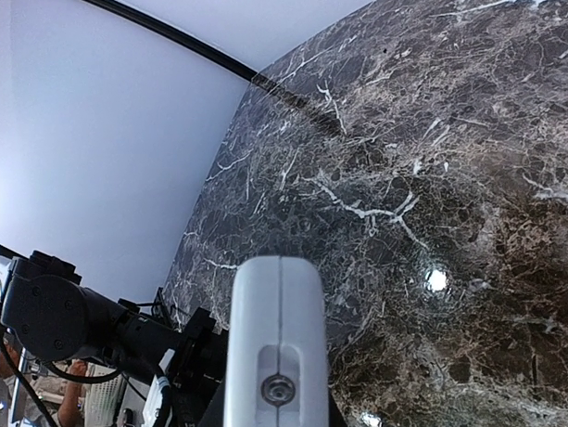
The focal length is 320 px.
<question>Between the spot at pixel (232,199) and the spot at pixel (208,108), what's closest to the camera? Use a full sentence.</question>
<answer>Of the spot at pixel (232,199) and the spot at pixel (208,108), the lower depth value goes to the spot at pixel (232,199).</answer>
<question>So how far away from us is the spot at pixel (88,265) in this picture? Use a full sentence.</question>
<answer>The spot at pixel (88,265) has a depth from the camera of 78.4 centimeters.</answer>
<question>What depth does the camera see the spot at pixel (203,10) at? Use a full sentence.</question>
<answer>The spot at pixel (203,10) has a depth from the camera of 68.4 centimeters.</answer>
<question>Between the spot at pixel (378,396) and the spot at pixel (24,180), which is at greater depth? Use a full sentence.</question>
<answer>As for the spot at pixel (378,396) and the spot at pixel (24,180), the farther away is the spot at pixel (24,180).</answer>
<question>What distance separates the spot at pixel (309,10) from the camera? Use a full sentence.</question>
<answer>Measured from the camera, the spot at pixel (309,10) is 56.9 centimeters away.</answer>
